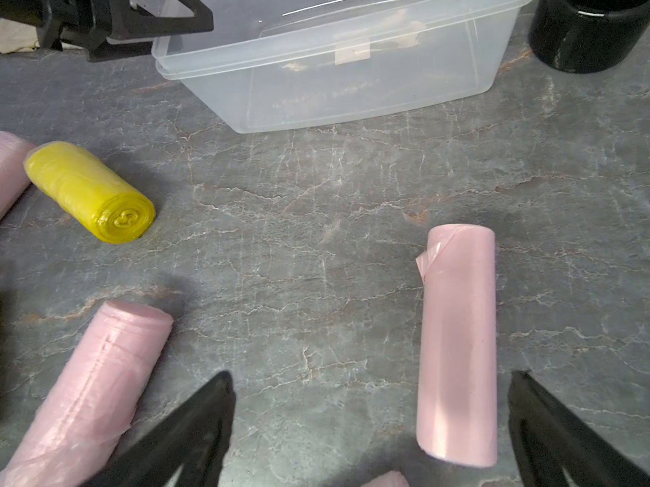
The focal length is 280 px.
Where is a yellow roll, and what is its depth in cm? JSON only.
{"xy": [65, 170], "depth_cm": 26.2}
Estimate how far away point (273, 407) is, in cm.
20.6
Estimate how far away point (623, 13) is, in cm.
21.6
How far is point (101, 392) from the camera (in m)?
0.190
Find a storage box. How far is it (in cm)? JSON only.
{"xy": [306, 56], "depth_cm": 21.3}
